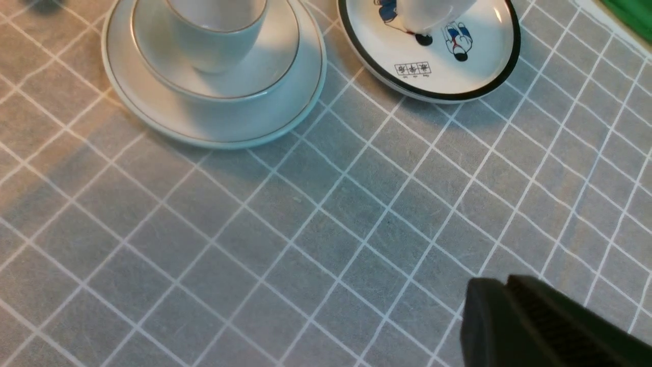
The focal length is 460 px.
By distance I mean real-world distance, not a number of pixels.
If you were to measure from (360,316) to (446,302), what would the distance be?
0.249 ft

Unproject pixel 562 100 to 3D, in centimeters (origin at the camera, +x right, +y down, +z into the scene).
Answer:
(23.8, -9.6, 48.7)

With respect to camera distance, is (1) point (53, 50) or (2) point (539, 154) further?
(2) point (539, 154)

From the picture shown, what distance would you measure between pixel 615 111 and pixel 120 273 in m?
0.506

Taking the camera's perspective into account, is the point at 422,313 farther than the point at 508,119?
No

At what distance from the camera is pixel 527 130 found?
0.465 metres

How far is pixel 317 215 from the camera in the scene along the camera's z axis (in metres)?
0.385

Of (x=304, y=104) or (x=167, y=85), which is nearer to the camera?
(x=167, y=85)

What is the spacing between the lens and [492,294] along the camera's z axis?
100mm

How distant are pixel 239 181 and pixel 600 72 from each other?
41.4cm

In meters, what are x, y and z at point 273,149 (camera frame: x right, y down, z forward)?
(-0.052, -0.036, 0.393)

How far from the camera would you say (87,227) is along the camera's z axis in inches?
13.36

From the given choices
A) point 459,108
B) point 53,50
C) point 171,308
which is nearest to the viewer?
point 171,308

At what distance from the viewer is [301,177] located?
39.1 centimetres

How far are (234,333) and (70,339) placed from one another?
10.9cm

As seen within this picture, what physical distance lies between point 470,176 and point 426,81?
10.1 centimetres

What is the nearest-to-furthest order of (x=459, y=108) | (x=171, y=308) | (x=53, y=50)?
1. (x=171, y=308)
2. (x=53, y=50)
3. (x=459, y=108)

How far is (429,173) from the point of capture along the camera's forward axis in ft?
1.386

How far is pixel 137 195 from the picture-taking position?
1.163 feet

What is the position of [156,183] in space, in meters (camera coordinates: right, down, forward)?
(-0.139, -0.006, 0.360)

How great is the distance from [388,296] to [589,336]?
297 mm

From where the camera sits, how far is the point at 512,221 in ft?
1.404

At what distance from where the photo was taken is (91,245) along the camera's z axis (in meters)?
0.337
